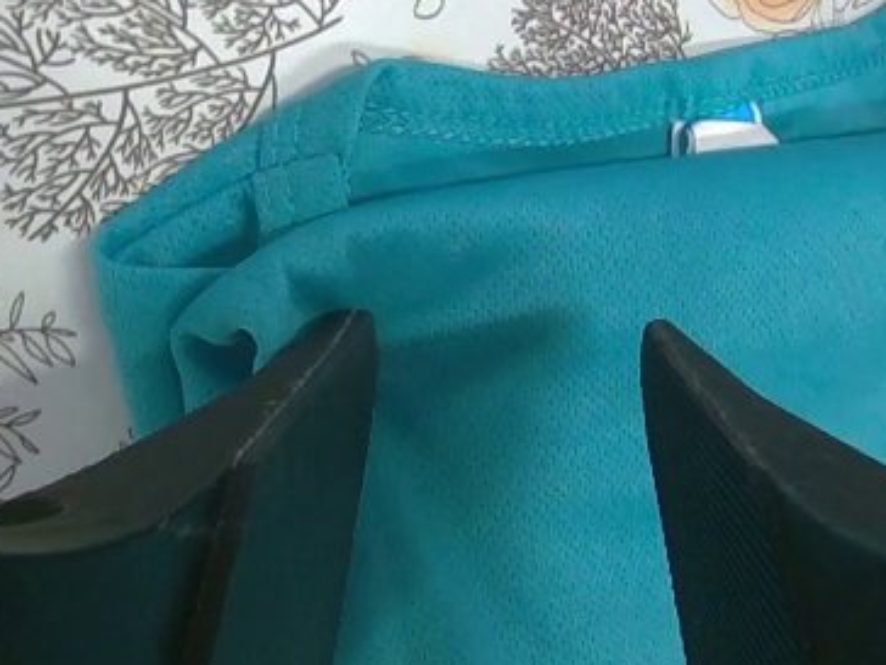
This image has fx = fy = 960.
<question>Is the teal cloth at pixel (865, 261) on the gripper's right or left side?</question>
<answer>right</answer>
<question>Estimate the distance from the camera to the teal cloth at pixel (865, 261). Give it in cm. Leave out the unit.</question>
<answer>19.5</answer>
